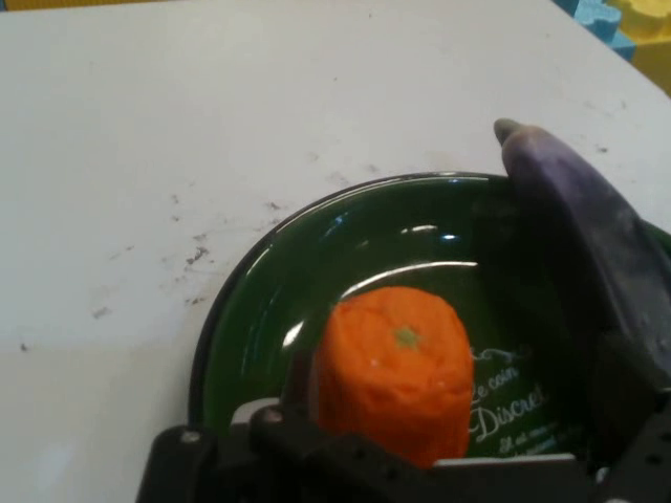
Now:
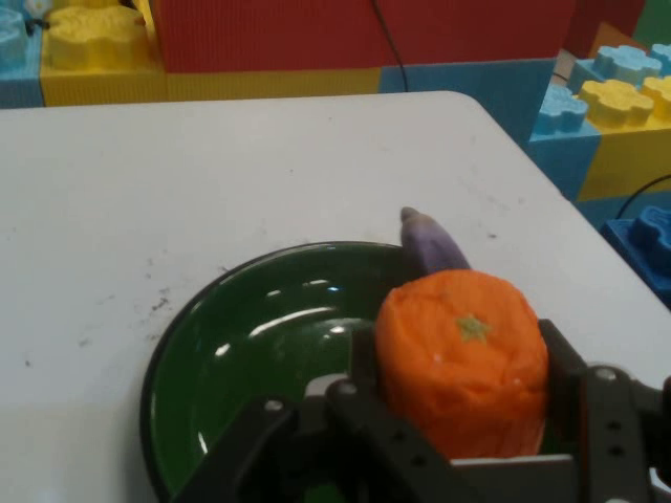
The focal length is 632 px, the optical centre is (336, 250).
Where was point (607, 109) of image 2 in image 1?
[641, 16]
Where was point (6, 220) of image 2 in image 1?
out of view
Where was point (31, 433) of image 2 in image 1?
[41, 449]
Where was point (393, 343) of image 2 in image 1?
moved
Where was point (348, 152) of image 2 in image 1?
[402, 54]
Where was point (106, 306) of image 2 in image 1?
[124, 261]
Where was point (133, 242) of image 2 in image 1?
[149, 175]
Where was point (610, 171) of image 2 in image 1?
hidden
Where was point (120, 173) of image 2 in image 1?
[119, 87]
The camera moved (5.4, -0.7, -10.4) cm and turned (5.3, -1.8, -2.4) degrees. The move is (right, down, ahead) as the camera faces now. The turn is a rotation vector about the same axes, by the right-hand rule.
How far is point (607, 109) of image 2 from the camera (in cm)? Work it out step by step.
Match in image 1: (641, 16)
Lens distortion: small
With the camera's turn undone = (641, 16) rotated by (-5.3, 1.8, 2.4) degrees = (665, 90)
Disparity in x = 665 − 607 = 58 px
Pixels from centre = 665 − 336 = 329 px
Depth = (focal length × move right − pixels from centre × move ahead) / disparity = (632 × 5.4 − 329 × (-10.4)) / 58 = (3412.8 − (-3421.6)) / 58 = 6834.4 / 58 = 117.8 cm
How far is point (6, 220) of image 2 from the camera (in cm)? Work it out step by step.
Match in image 1: out of view, so can't triangulate
Depth ≈ 44.1 cm
